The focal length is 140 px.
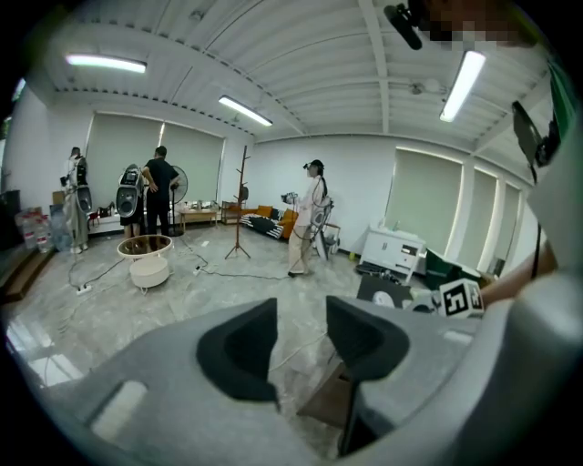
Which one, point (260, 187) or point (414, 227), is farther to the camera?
point (260, 187)

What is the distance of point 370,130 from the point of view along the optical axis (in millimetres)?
2175

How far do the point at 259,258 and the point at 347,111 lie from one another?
119.22 inches

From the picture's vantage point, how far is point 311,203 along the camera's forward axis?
1.62m

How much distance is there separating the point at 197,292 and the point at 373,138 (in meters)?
3.82

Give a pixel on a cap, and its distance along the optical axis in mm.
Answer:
[316,164], 1649 mm

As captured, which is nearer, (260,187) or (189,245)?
(189,245)

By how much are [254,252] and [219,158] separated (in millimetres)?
2943

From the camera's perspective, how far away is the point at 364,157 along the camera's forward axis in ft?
8.23

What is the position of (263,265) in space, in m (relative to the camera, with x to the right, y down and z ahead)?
(-0.519, 0.506, 1.940)

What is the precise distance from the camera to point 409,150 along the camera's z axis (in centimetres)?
207.0

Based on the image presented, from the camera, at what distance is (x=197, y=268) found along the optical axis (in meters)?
1.45

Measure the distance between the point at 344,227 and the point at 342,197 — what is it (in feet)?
2.08

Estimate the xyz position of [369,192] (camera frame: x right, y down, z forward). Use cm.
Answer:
(142.8, -78.4, 258.0)

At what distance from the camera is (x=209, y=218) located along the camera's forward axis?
314.4 cm

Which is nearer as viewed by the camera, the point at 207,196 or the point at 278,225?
the point at 278,225

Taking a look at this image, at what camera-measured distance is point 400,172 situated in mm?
2248

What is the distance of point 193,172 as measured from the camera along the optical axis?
2.81 metres
